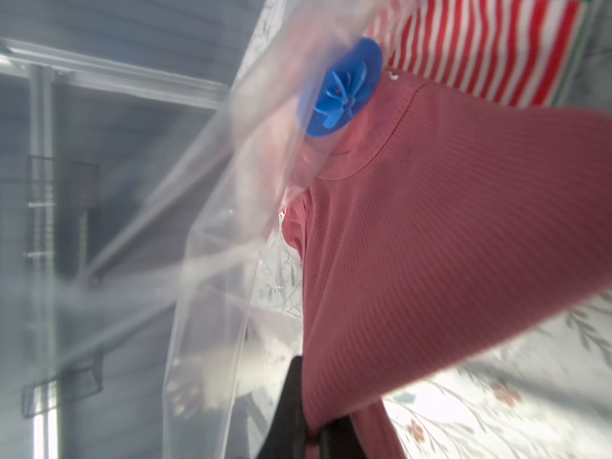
Which object has the greater depth, the spot at pixel (602, 406) or the spot at pixel (108, 175)?

the spot at pixel (108, 175)

Tell me how far it is between the spot at pixel (67, 305) and the spot at pixel (60, 143).

approximately 306 millimeters

Not the pixel distance, the real one: how far is the spot at pixel (148, 410) from the spot at pixel (609, 323)?

approximately 753 millimeters

Camera-to-spot at pixel (609, 323) range?

approximately 106 millimeters

Say the depth of the spot at pixel (97, 116).

approximately 570 millimeters

How far away from the viewer does the spot at pixel (67, 305) sit?

approximately 529 millimeters

What distance separates the spot at pixel (148, 410) from the camera?

approximately 586 millimeters

Along the viewing direction, how far away is the spot at pixel (60, 143)?

approximately 540 millimeters

